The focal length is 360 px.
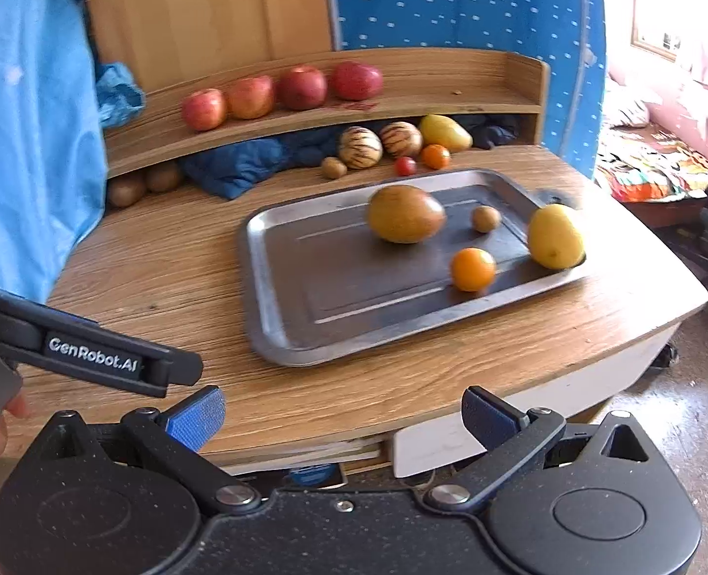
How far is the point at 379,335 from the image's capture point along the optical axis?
24.0cm

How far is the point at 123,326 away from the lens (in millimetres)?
276

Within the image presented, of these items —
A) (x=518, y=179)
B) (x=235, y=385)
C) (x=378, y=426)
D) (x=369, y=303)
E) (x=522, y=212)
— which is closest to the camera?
(x=378, y=426)

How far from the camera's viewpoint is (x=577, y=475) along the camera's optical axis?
5.5cm

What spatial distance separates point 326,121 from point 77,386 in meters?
0.400

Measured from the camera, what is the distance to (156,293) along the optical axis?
11.98 inches

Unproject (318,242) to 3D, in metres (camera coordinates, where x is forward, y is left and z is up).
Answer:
(0.342, 0.033, 0.042)

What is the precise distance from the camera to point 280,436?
0.205 metres

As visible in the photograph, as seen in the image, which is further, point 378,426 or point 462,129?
point 462,129

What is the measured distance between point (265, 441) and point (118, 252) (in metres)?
0.302

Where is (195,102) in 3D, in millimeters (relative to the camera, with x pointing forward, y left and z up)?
(397, 200, 239)

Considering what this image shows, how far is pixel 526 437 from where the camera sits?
7.5 centimetres

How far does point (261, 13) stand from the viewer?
0.407 metres

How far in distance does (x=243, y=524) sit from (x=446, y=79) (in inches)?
24.34

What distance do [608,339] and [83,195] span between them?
0.597m

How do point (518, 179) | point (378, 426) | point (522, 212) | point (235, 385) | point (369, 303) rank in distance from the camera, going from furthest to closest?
point (518, 179) > point (522, 212) > point (369, 303) > point (235, 385) > point (378, 426)

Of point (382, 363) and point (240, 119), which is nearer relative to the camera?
point (382, 363)

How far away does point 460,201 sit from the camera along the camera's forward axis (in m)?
0.381

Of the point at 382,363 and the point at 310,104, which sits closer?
the point at 382,363

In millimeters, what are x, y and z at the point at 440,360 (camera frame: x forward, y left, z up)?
(238, -58, -49)

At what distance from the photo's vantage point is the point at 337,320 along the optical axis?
0.889 feet

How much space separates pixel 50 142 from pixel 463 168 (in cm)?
51.9

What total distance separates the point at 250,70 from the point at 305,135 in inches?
5.67
